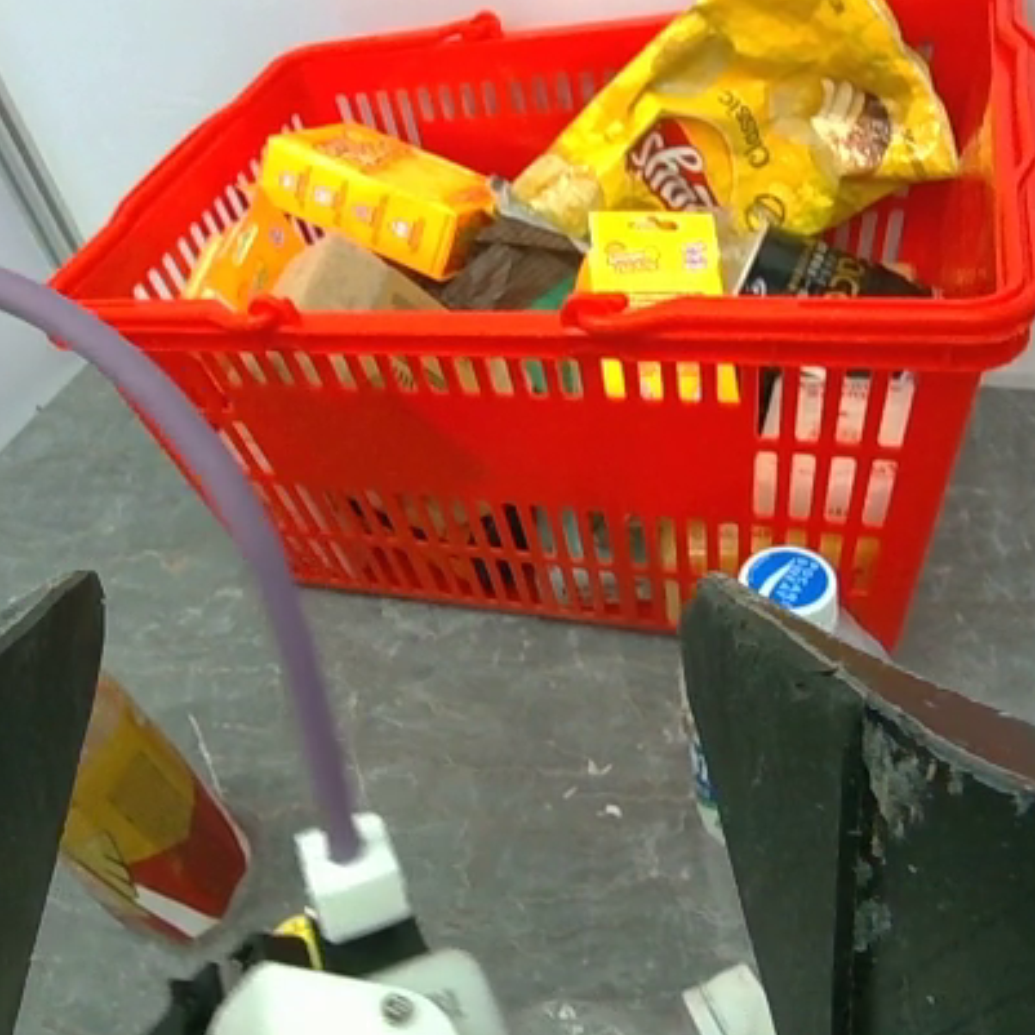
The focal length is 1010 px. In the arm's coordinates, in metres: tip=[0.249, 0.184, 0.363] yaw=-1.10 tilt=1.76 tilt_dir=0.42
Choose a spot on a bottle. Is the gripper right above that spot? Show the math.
Bottle: at (788, 576)
Going straight down, the gripper lands: below the image
Gap right in the image ≈ 0.089 m
Gap up in the image ≈ 0.123 m
Image right, in the arm's axes = (cos(yaw), sin(yaw)) = (cos(-1.10), sin(-1.10)) = (0.454, -0.891)
Image up, in the arm's axes = (-sin(yaw), cos(yaw)) = (0.891, 0.454)
Move = gap right × image right + gap up × image up = 0.089 × (0.454, -0.891) + 0.123 × (0.891, 0.454) = (0.150, -0.023) m
Target = tip + move = (0.249, 0.184) + (0.150, -0.023) = (0.399, 0.161) m
Distance to move = √(0.150² + (-0.023)²) = 0.152 m
Lined up (within 0.02 m)? 0.152 ≥ 0.02, so no
